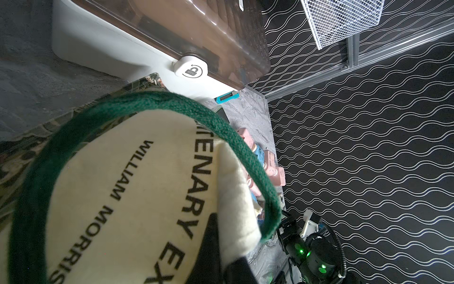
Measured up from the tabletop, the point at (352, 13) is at 36.8cm.
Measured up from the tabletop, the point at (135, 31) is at 13.8cm.
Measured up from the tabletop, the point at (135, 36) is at 13.1cm.
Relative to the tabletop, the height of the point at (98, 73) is 0.0cm.
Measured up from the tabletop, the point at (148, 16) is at 16.3cm.
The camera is 30.4cm above the tabletop.
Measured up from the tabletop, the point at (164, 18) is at 17.2cm.
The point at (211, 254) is 25.5cm above the tabletop.
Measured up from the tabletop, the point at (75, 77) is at 0.0cm.
